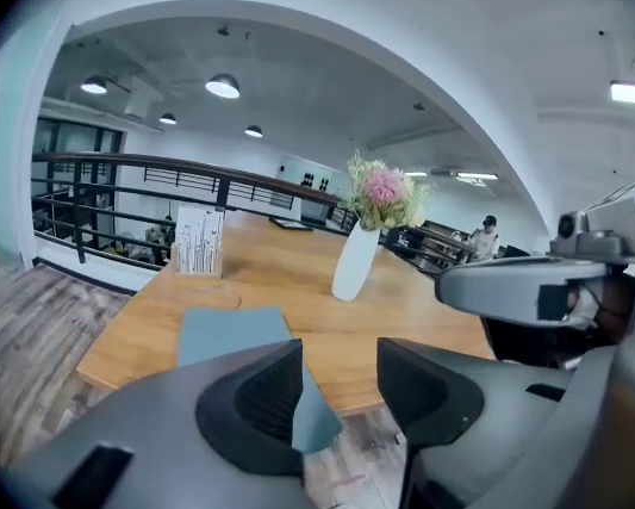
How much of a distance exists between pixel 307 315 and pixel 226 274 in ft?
0.668

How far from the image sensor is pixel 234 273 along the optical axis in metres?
0.401

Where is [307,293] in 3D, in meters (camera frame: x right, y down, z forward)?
(-0.023, 0.092, 0.415)

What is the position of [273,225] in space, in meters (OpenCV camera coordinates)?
(-0.227, -0.146, 0.913)

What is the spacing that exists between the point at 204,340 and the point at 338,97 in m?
4.739

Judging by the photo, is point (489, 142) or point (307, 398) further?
point (489, 142)

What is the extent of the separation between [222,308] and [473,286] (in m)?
0.338

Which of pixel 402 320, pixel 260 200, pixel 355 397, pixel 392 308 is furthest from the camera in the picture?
pixel 260 200

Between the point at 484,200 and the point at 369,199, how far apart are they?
6.808 m

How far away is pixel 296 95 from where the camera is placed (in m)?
3.487

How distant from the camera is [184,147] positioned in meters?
4.429

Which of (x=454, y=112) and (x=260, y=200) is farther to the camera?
(x=260, y=200)

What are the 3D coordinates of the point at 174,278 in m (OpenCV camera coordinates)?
(-0.286, 0.046, 0.313)

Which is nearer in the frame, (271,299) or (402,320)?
(271,299)

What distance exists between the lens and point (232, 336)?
0.762 ft

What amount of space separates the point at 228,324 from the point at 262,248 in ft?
1.207

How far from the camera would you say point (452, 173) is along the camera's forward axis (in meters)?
4.302

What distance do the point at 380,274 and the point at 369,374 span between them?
0.486 m

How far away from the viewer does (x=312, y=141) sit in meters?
5.351

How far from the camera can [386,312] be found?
0.421m

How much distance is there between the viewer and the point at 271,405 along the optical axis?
0.067m

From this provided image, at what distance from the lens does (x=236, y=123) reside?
15.049ft

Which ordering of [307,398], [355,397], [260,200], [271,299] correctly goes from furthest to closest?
[260,200], [271,299], [355,397], [307,398]
